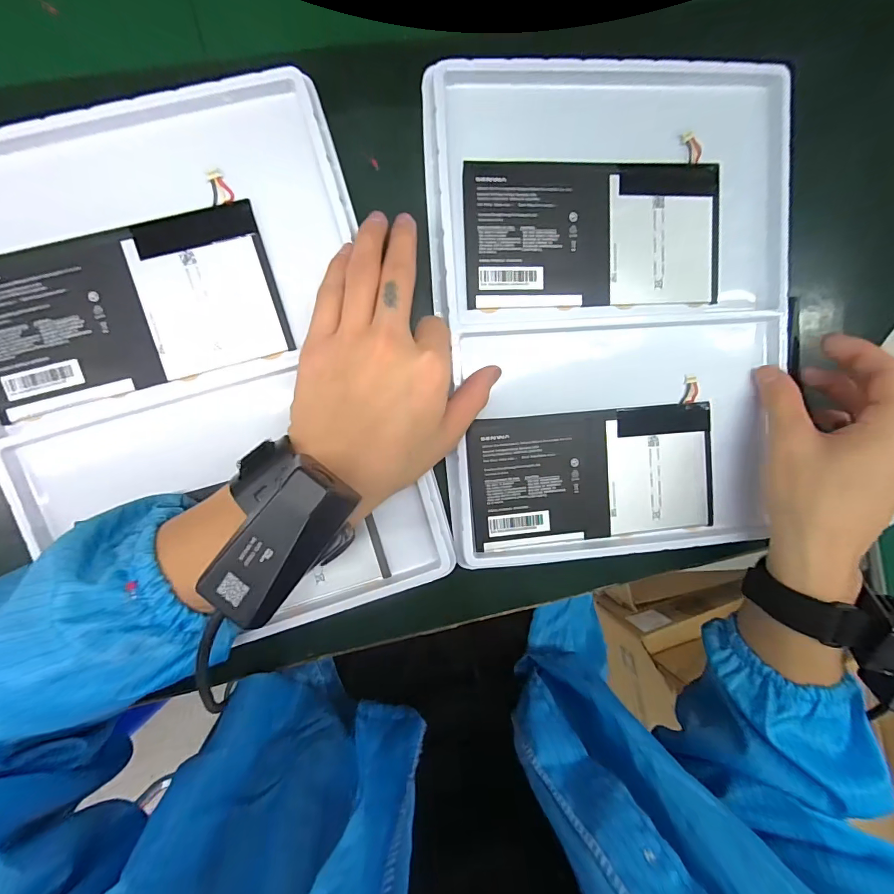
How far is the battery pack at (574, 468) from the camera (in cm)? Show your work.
Edges: (468, 484), (712, 463)
Actual size ~ 17.2 cm
Size in the image = sqrt((712 - 468)**2 + (484 - 463)**2) = 245 px
Focal length ~ 420 px
Depth = focal length * actual size / size in the image = 420 * 17.2 / 245 = 29.5 cm
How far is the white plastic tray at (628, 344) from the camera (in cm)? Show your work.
Edges: (606, 60), (606, 557)
Actual size ~ 33.9 cm
Size in the image = 557 - 60 = 497 px
Depth = focal length * actual size / size in the image = 420 * 33.9 / 497 = 28.6 cm
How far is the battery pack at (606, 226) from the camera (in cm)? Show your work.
Edges: (464, 235), (719, 235)
Actual size ~ 16.9 cm
Size in the image = 719 - 464 = 255 px
Depth = focal length * actual size / size in the image = 420 * 16.9 / 255 = 27.8 cm
